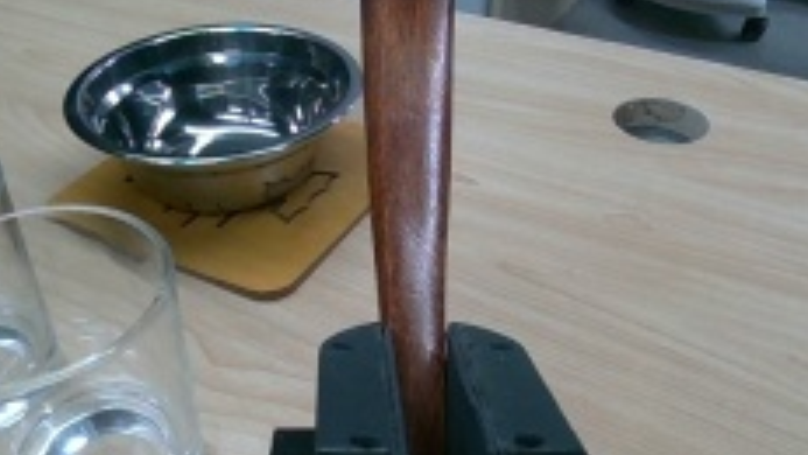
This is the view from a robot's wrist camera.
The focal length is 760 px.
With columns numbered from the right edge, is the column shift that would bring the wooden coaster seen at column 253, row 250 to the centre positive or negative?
Negative.
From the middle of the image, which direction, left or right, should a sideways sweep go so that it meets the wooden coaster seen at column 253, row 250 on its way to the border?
Left.
